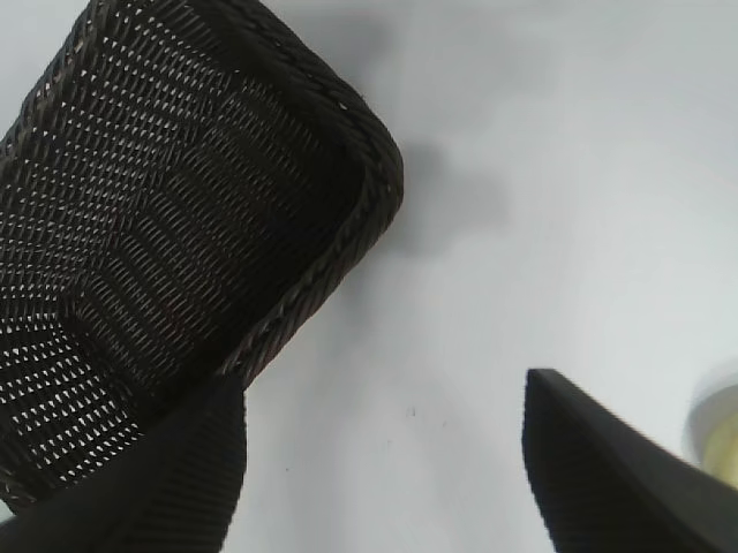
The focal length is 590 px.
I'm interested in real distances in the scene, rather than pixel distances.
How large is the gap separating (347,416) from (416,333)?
2.58 inches

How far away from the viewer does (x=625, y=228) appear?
1.019ft

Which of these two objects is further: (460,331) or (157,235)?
(157,235)

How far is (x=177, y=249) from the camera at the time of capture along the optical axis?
39.2cm

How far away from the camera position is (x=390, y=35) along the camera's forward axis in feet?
1.178

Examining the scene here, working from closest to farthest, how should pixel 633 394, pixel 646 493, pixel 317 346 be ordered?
pixel 646 493
pixel 633 394
pixel 317 346

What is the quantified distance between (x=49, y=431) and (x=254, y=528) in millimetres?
136

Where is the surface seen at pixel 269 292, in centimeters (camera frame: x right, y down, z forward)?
(-6.5, 1.8, 37.1)

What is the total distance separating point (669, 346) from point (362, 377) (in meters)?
0.165

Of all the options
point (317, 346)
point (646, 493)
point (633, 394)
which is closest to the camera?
point (646, 493)

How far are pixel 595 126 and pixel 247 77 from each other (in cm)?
21.3

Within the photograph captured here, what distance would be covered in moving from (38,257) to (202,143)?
0.400 ft

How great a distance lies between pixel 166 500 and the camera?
0.081 meters

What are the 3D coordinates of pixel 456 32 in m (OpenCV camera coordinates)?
(0.048, -0.135, 0.346)

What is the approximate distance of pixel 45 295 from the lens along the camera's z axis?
384 mm

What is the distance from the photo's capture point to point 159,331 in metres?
0.394

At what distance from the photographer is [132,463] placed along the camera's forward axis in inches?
3.32

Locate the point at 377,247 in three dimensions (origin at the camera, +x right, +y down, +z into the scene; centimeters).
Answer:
(0.3, -1.0, 35.4)

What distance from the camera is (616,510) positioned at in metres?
0.082

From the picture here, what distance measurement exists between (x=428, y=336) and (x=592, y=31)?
190 millimetres

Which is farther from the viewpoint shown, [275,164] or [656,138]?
[275,164]

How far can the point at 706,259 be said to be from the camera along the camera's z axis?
29.8 centimetres

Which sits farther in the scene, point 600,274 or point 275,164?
point 275,164
